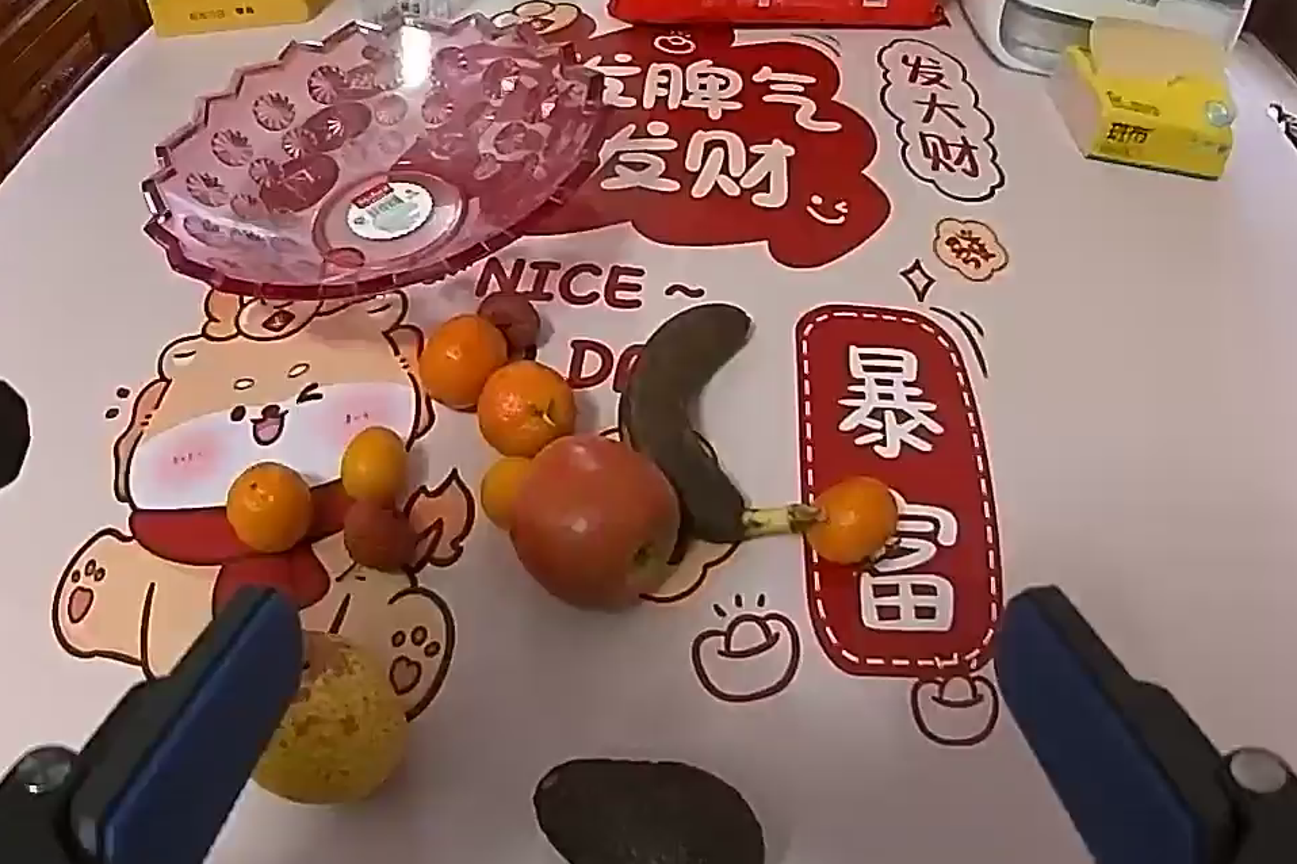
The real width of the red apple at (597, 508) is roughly 0.062 metres.
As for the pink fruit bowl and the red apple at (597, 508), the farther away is the pink fruit bowl.
